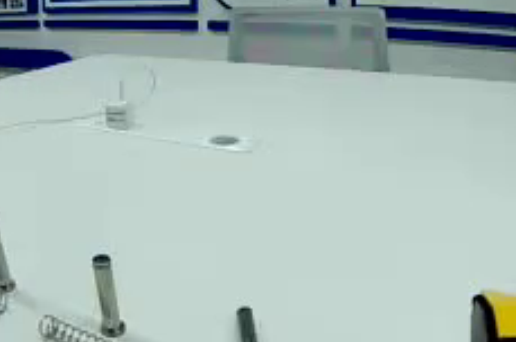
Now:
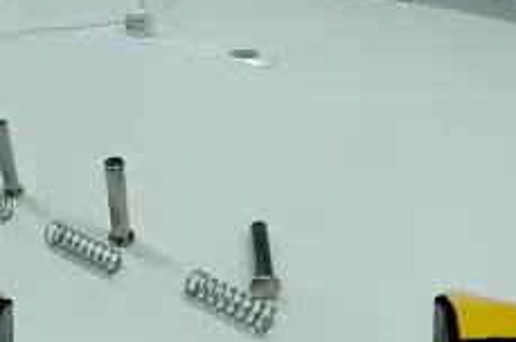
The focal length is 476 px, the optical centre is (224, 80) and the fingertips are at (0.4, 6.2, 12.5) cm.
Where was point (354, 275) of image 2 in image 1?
out of view
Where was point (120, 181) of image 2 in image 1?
[108, 277]
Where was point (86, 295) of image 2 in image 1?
out of view
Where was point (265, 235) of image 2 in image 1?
[251, 320]
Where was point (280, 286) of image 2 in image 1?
out of view
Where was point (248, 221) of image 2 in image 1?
[234, 307]
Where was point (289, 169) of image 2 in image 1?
[272, 252]
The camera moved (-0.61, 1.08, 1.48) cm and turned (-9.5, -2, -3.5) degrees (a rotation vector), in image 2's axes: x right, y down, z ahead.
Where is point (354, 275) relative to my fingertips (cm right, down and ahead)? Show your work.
Match in image 1: out of view, so can't triangulate
Estimated depth ≈ 25.6 cm
Right of the camera ≈ 7.7 cm
Down from the camera ≈ 11.5 cm
From the fingertips = (right, down, depth) − fingertips = (7.7, 11.5, 25.6) − (0.4, 6.2, 12.5) = (7.3, 5.3, 13.1) cm
Between the fingers? no
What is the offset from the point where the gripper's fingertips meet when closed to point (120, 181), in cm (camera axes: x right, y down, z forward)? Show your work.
Match in image 1: (108, 277)
Lens distortion: too large to triangulate
Estimated depth ≈ 26.5 cm
Right of the camera ≈ -6.0 cm
Down from the camera ≈ 5.8 cm
From the fingertips = (right, down, depth) − fingertips = (-6.0, 5.8, 26.5) − (0.4, 6.2, 12.5) = (-6.4, -0.4, 14.0) cm
Between the fingers? no
